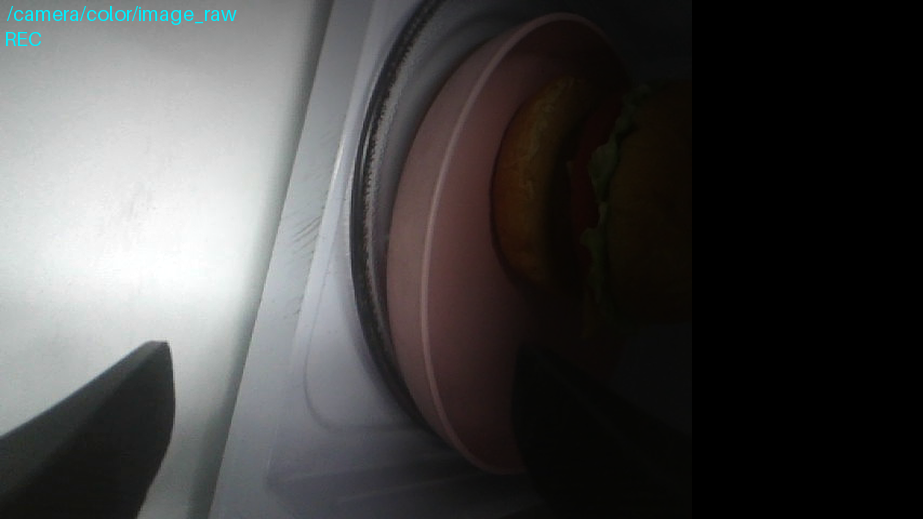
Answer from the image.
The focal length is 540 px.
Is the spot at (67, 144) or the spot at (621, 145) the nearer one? the spot at (67, 144)
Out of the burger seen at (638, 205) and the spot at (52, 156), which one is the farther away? the burger seen at (638, 205)
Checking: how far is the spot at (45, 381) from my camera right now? 185 millimeters
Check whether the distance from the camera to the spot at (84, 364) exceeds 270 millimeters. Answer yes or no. no
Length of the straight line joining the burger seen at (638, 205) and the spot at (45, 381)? 233 millimeters
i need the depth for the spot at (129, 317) 200 millimeters
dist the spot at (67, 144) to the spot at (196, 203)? 49 millimeters
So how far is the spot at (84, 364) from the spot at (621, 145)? 231 millimeters
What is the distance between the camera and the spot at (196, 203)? 212 millimeters
